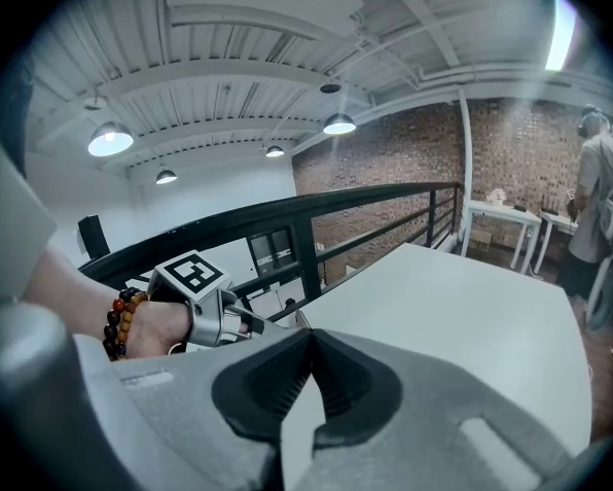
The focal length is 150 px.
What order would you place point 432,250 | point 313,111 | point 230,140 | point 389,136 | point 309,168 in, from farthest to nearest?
point 309,168
point 230,140
point 313,111
point 389,136
point 432,250

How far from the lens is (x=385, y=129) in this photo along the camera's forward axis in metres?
2.534

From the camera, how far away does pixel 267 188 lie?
513.4 cm

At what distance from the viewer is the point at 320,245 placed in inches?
225.88

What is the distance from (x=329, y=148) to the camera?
3935 millimetres

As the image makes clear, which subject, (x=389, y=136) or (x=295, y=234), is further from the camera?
(x=389, y=136)

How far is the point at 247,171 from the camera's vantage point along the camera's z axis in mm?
4639

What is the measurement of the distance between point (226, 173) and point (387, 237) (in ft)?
16.079

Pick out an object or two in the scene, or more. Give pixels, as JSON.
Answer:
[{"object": "person", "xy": [600, 172]}]

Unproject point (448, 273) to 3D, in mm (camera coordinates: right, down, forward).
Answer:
(399, 74, 335)

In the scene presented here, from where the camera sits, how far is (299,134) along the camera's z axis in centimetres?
459.1

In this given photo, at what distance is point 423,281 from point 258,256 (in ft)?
19.063

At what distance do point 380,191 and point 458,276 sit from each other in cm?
48.7

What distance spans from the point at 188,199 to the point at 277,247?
3.381m

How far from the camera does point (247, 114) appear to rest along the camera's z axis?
2.815 m

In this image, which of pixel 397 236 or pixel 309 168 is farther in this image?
pixel 309 168

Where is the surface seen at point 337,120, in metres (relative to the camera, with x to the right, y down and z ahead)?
(0.431, -1.806, 1.895)

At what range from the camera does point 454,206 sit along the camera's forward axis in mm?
1844
